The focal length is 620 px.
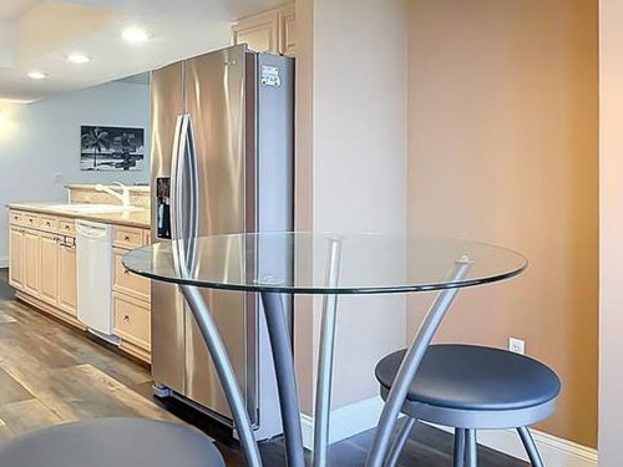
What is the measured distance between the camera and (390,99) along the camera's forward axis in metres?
3.12

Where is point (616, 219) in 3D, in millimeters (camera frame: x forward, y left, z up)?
(2106, -1038, 52)

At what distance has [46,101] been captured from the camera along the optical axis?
7747 mm

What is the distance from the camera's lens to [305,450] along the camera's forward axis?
2.96 meters

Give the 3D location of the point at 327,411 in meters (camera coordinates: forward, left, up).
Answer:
(1.68, -0.04, -0.46)

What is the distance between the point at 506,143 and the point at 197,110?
1.54m

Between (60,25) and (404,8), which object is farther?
(60,25)

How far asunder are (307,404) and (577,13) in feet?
6.99

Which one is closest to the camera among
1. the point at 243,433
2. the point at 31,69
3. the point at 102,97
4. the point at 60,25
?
the point at 243,433

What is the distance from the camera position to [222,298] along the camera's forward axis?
306 cm

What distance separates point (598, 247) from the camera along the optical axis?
242 centimetres

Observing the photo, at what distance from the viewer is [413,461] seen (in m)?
2.84

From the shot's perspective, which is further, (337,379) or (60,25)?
(60,25)

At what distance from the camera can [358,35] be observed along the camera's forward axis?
2.94 m

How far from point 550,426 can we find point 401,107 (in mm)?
1632

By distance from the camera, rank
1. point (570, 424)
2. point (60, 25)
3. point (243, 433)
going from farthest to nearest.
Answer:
point (60, 25) → point (570, 424) → point (243, 433)

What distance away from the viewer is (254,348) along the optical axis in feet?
9.90

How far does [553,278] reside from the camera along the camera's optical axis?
8.68 feet

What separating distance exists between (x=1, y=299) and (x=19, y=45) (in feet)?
7.81

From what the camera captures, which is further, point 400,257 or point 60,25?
point 60,25

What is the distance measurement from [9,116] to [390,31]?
612 centimetres

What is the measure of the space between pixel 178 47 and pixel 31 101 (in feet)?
12.7

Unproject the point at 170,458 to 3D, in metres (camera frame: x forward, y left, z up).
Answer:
(1.14, 0.25, -0.39)
